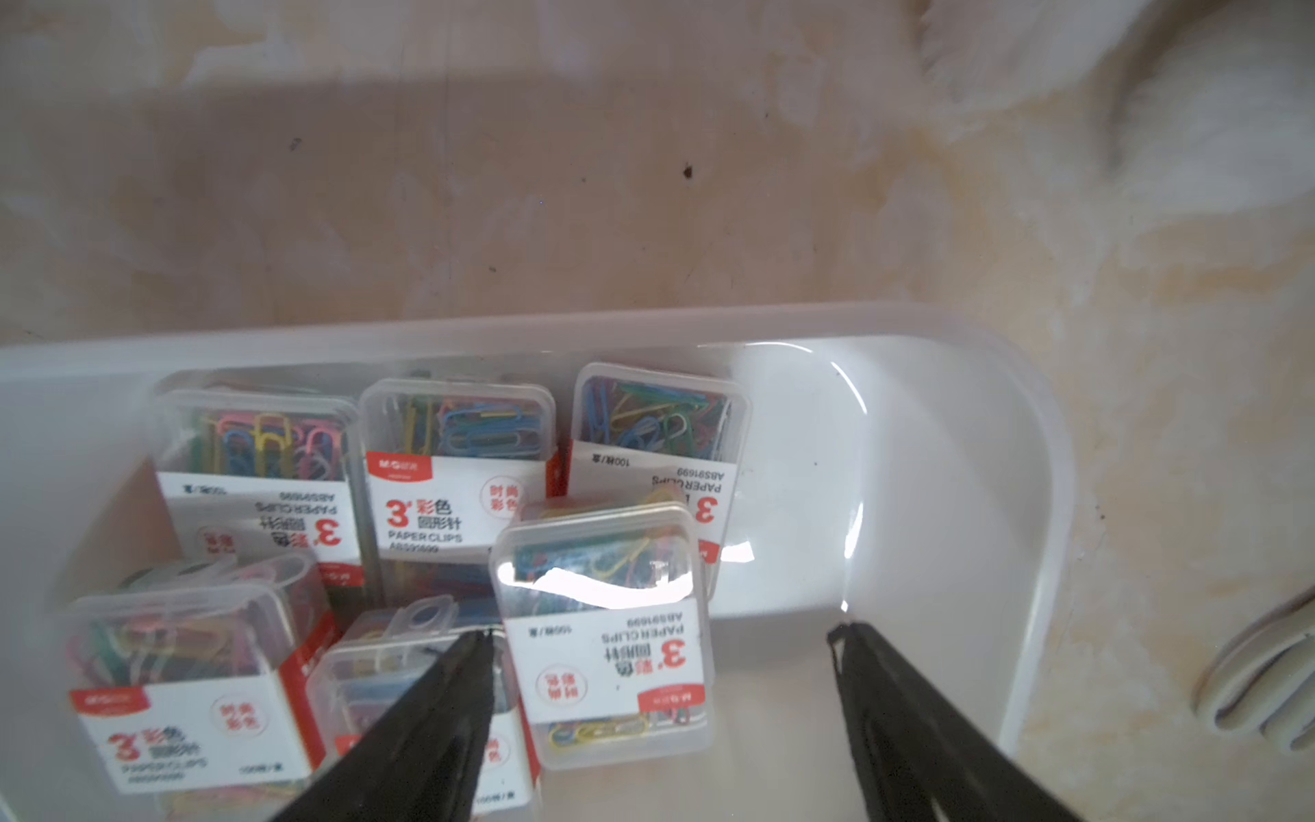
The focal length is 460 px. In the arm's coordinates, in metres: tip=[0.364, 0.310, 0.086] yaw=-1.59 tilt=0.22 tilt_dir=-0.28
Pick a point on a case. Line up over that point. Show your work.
Case: pixel (604, 568)
Spot straight below the gripper: (660, 591)
Offset right in the image ≈ -0.014 m
Offset up in the image ≈ 0.006 m
Image right, in the arm's axes = (cos(yaw), sin(yaw)) = (cos(-1.59), sin(-1.59)) = (-0.019, -1.000)
Image up, in the arm's axes = (-sin(yaw), cos(yaw)) = (1.000, -0.019)
Move = offset right × image right + offset up × image up = -0.014 × (-0.019, -1.000) + 0.006 × (1.000, -0.019) = (0.006, 0.014) m
New position = tip + move = (0.364, 0.310) + (0.006, 0.014) = (0.370, 0.324) m
Length of the move = √(0.006² + 0.014²) = 0.015 m
Already lined up (within 0.02 m)? 0.015 < 0.02, so yes
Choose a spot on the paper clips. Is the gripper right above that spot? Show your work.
Paper clips: pixel (455, 462)
Spot straight below the gripper: (660, 591)
Offset right in the image ≈ -0.057 m
Offset up in the image ≈ 0.026 m
Image right, in the arm's axes = (cos(yaw), sin(yaw)) = (cos(-1.59), sin(-1.59)) = (-0.019, -1.000)
Image up, in the arm's axes = (-sin(yaw), cos(yaw)) = (1.000, -0.019)
Move = offset right × image right + offset up × image up = -0.057 × (-0.019, -1.000) + 0.026 × (1.000, -0.019) = (0.027, 0.057) m
New position = tip + move = (0.364, 0.310) + (0.027, 0.057) = (0.391, 0.367) m
Length of the move = √(0.027² + 0.057²) = 0.063 m
Lined up (within 0.02 m)? 0.063 ≥ 0.02, so no
